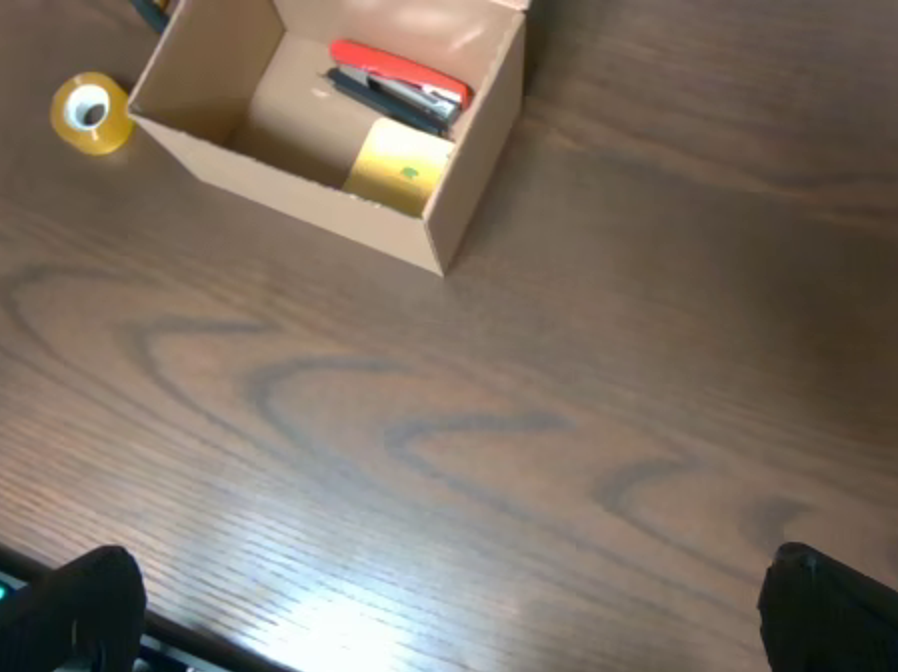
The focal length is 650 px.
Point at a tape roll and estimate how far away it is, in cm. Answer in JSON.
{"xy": [95, 127], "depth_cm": 45.5}
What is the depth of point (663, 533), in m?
0.395
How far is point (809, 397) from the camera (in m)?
0.400
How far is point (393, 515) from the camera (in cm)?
41.3
